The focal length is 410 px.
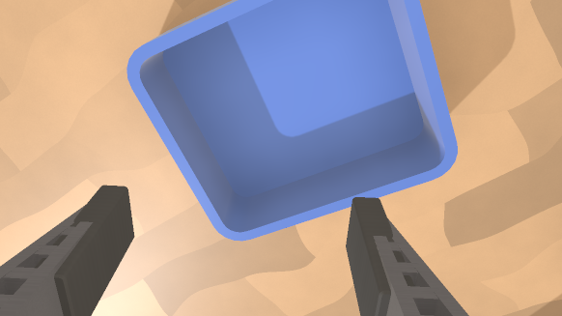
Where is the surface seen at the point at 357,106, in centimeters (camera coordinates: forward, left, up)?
(24.0, -4.5, 3.0)

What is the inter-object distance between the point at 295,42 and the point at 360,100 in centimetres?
5.1

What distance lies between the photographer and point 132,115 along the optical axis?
24.9 cm

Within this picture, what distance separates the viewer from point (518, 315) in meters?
0.313

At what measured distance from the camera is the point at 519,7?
0.216 metres

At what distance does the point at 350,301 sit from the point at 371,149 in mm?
130

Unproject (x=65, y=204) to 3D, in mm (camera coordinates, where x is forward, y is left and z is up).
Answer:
(280, 151, -32)

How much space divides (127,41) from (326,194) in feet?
0.472

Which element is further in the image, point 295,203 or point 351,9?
point 295,203

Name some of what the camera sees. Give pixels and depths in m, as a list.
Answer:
- tray (297, 101): 0.239 m

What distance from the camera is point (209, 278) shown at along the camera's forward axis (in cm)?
30.6

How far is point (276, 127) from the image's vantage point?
0.247m

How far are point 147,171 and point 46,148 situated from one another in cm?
6.6

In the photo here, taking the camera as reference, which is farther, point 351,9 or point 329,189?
point 329,189

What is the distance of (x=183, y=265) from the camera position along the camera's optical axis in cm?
30.1

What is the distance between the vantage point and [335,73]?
0.231 metres

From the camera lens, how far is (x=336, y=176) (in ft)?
0.810
